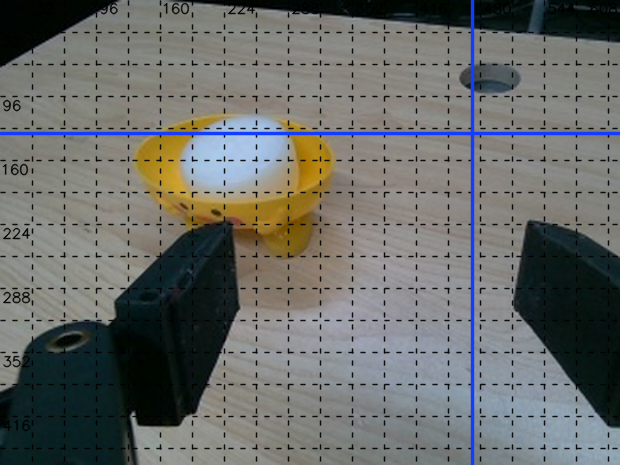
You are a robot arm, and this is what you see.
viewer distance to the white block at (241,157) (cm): 23
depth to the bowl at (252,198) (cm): 23
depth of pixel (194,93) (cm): 42
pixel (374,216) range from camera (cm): 27
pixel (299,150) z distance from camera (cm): 25
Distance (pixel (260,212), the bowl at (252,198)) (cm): 1
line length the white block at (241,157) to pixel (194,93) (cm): 22
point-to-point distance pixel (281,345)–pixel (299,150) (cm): 11
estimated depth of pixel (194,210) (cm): 23
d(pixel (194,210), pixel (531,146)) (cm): 23
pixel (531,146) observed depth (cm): 29
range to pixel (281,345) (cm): 22
